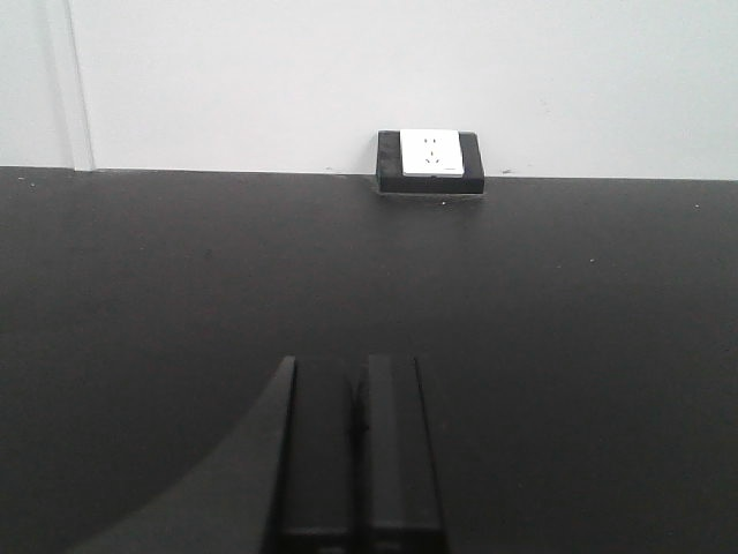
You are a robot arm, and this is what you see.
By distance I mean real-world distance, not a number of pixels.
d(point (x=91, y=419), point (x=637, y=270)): 51.5cm
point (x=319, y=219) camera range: 68.9cm
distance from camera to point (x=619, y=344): 46.2cm
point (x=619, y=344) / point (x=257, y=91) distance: 58.9cm
